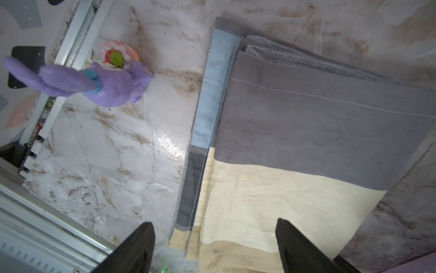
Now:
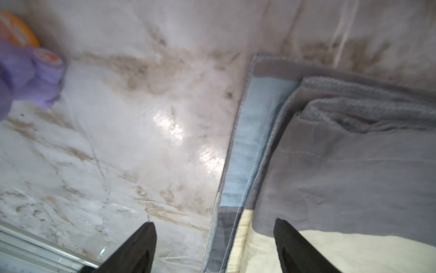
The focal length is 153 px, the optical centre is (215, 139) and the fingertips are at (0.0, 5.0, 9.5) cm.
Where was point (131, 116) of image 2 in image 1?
[186, 109]
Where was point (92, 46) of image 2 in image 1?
[172, 65]
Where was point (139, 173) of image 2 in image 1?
[182, 154]
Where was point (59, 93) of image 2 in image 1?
[142, 94]
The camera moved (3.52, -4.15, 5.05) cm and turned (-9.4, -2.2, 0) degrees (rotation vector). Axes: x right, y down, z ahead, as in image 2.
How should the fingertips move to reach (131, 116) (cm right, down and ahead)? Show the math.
In image 1: (186, 109)
Lens distortion: small
Corrected for the turn = (186, 109) rotated by (9.4, 2.2, 0) degrees = (191, 82)
Parallax in x = 191 - 131 = 60 px
Pixels from centre = 191 - 215 = -24 px
Depth = (focal length * move right - pixels from centre * move ahead) / parallax = (153 * 3.52 - (-24) * 5.05) / 60 = (538.56 - (-121.2)) / 60 = 659.76 / 60 = 11.0 cm
Right of the camera = (x - centre x) * depth / focal length = (131 - 215) * 11.0 / 153 = -6.0 cm
Down from the camera = (y - centre y) * depth / focal length = (116 - 139) * 11.0 / 153 = -1.7 cm
Offset = (right, down, depth) - fingertips = (-6.0, -1.7, 11.0) - (0.0, 5.0, 9.5) = (-6.0, -6.7, 1.5) cm
Between the fingers? no
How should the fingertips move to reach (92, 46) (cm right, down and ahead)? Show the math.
In image 1: (172, 65)
Lens distortion: small
Corrected for the turn = (172, 65) rotated by (9.4, 2.2, 0) degrees = (174, 32)
Parallax in x = 174 - 92 = 82 px
Pixels from centre = 174 - 215 = -41 px
Depth = (focal length * move right - pixels from centre * move ahead) / parallax = (153 * 3.52 - (-41) * 5.05) / 82 = (538.56 - (-207.05)) / 82 = 745.61 / 82 = 9.1 cm
Right of the camera ~ -7.3 cm
Down from the camera ~ -5.3 cm
Offset = (right, down, depth) - fingertips = (-7.3, -5.3, 9.1) - (0.0, 5.0, 9.5) = (-7.3, -10.3, -0.4) cm
Between the fingers? no
